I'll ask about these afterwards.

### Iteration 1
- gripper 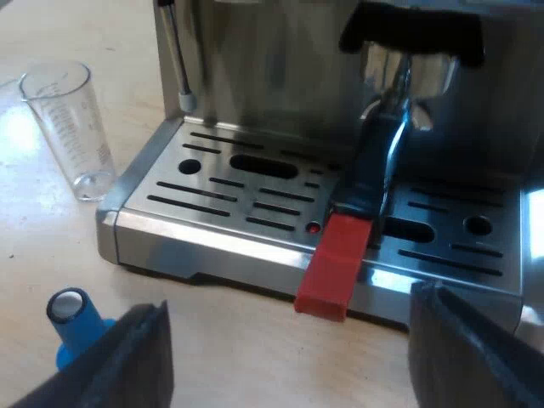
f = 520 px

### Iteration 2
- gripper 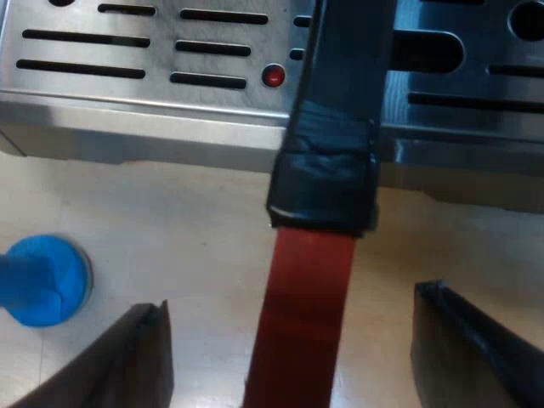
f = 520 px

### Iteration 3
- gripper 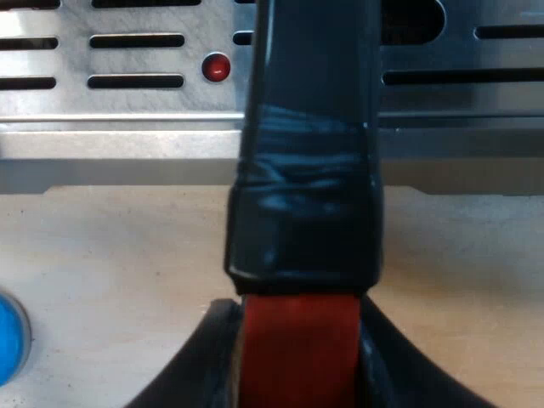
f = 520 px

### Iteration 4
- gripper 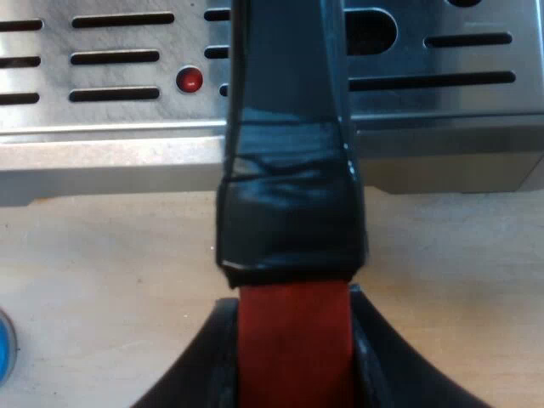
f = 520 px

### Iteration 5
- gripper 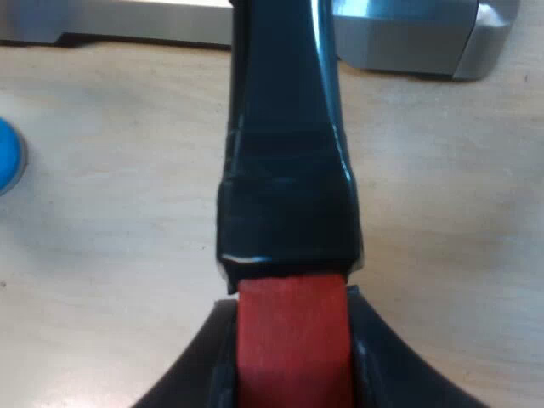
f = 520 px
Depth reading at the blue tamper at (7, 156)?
29.0 centimeters
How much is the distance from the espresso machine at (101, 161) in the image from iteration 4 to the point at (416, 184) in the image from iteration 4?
13.5 centimeters
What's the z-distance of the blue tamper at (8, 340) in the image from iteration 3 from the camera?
23.3 centimeters
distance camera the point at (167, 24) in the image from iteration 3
19.5 centimeters
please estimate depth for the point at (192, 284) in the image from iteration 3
24.3 centimeters
